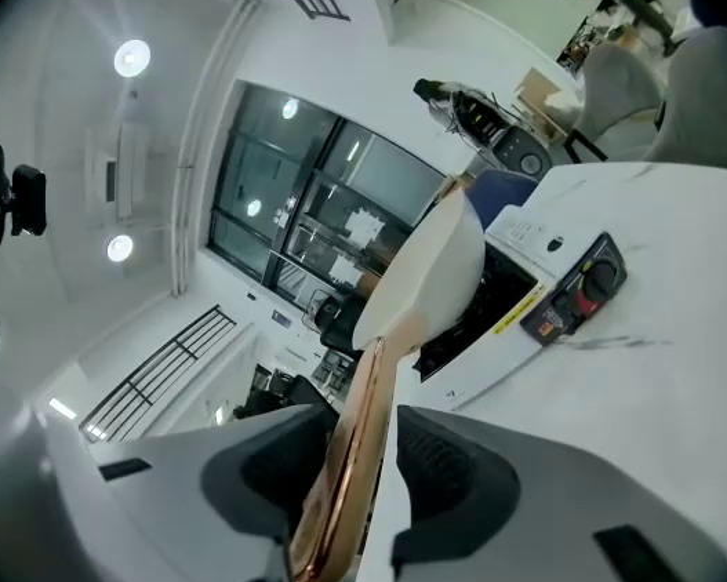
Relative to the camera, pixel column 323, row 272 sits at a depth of 3.78 metres.
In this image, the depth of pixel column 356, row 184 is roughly 2.95 metres.
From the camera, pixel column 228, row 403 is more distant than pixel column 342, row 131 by 1.75 metres.
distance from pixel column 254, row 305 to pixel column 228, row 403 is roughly 2.85 metres
